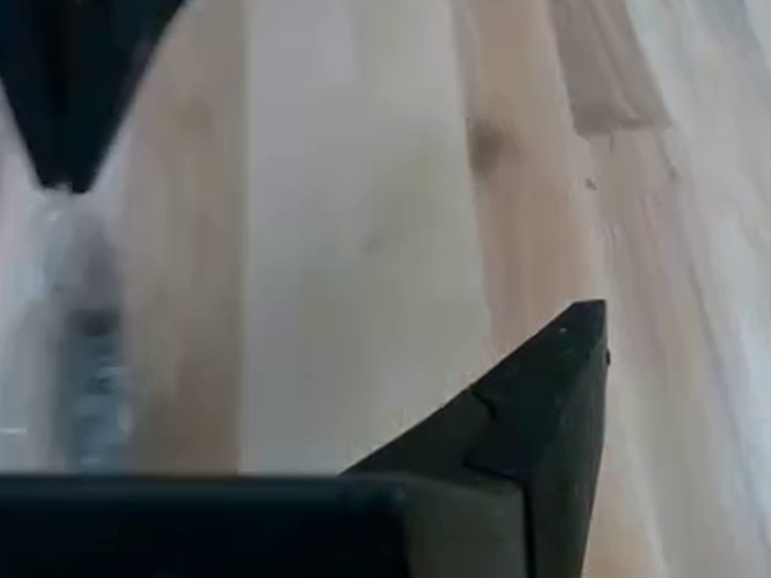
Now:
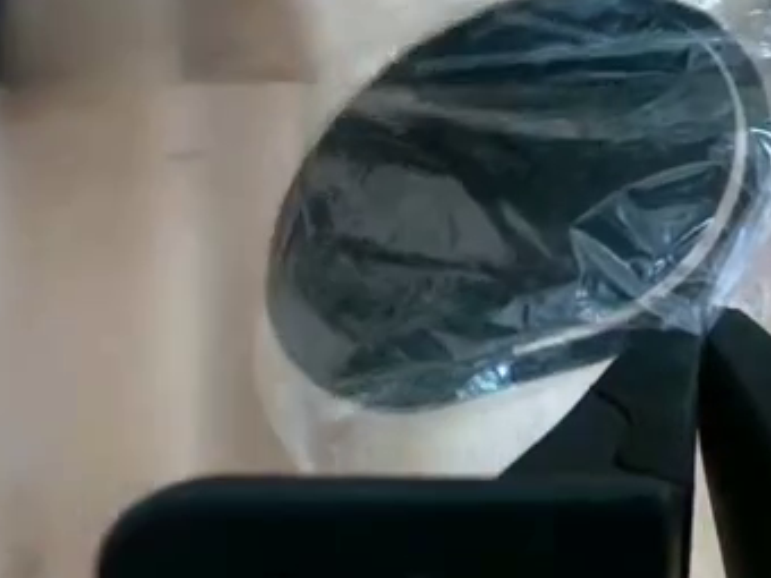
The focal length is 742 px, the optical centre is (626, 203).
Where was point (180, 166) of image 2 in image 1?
[584, 193]
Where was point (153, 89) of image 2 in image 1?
[559, 143]
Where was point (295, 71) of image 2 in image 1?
[647, 119]
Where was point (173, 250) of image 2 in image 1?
[588, 249]
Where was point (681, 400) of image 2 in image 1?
on the gripper
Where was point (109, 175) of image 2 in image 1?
[542, 203]
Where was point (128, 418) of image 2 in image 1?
hidden
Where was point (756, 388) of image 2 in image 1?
on the gripper
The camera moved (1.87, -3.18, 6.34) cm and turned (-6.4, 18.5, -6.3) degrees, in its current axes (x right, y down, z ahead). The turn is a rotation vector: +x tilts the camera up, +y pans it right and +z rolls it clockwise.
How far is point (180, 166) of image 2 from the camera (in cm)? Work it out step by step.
Match in image 1: (584, 193)
Lens distortion: small
With the camera's turn undone = (584, 193) rotated by (6.4, -18.5, 6.3) degrees = (335, 86)
Disparity in x = 335 - 180 = 155 px
Pixels from centre = 335 - 626 = -291 px
Depth = (focal length × move right - pixels from centre × move ahead) / disparity = (742 × 1.87 - (-291) × 6.34) / 155 = (1387.54 - (-1844.94)) / 155 = 3232.48 / 155 = 20.9 cm
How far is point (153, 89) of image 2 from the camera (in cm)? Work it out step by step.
Match in image 1: (559, 143)
Lens distortion: small
With the camera's turn undone = (559, 143) rotated by (6.4, -18.5, 6.3) degrees = (311, 27)
Disparity in x = 311 - 153 = 158 px
Pixels from centre = 311 - 626 = -315 px
Depth = (focal length × move right - pixels from centre × move ahead) / disparity = (742 × 1.87 - (-315) × 6.34) / 158 = (1387.54 - (-1997.1)) / 158 = 3384.64 / 158 = 21.4 cm
